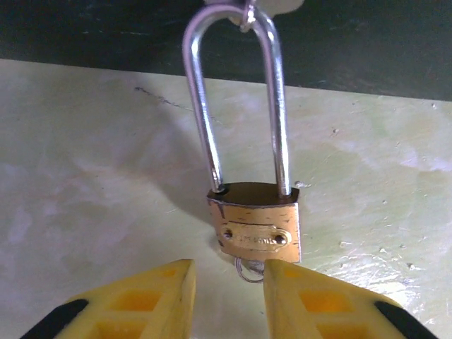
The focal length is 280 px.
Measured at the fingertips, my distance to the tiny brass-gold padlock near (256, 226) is 0.015m.
